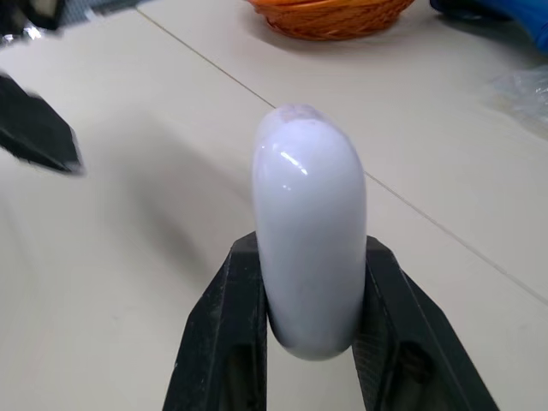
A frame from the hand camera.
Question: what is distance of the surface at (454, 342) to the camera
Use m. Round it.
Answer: 0.06 m

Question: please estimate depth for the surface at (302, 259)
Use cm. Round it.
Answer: 6 cm

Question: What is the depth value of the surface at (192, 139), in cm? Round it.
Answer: 31 cm

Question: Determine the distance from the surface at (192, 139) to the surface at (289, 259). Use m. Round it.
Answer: 0.27 m

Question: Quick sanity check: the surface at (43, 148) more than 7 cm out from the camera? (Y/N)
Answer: Y

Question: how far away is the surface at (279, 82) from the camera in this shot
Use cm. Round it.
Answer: 37 cm

